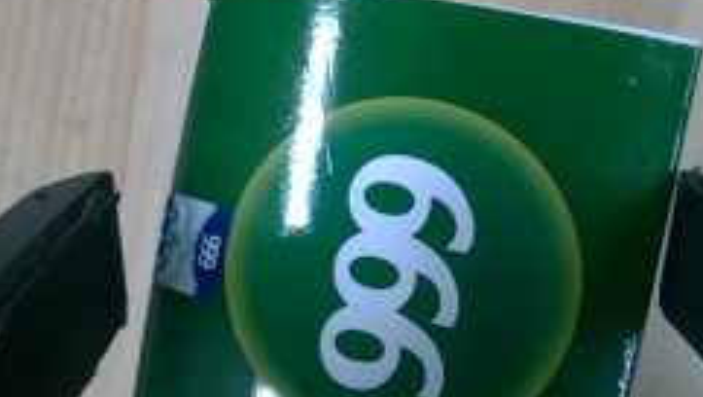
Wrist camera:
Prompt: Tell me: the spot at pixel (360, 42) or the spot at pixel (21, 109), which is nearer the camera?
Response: the spot at pixel (360, 42)

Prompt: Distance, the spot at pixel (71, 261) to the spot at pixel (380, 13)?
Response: around 6 cm

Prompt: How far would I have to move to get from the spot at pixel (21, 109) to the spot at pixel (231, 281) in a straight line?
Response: around 12 cm

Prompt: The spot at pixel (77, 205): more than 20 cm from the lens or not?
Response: no

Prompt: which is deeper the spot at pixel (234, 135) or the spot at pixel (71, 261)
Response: the spot at pixel (234, 135)

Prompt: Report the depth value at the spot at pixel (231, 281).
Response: around 10 cm

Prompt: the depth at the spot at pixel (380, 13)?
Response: around 10 cm

